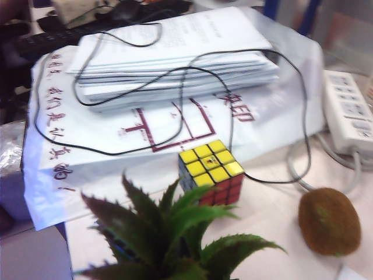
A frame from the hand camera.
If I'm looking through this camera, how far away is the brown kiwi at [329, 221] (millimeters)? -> Around 262 mm
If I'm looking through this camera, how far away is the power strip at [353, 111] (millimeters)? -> Around 391 mm
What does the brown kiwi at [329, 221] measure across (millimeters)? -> Around 58 mm
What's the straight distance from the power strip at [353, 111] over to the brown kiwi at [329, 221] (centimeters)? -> Around 20.4 cm
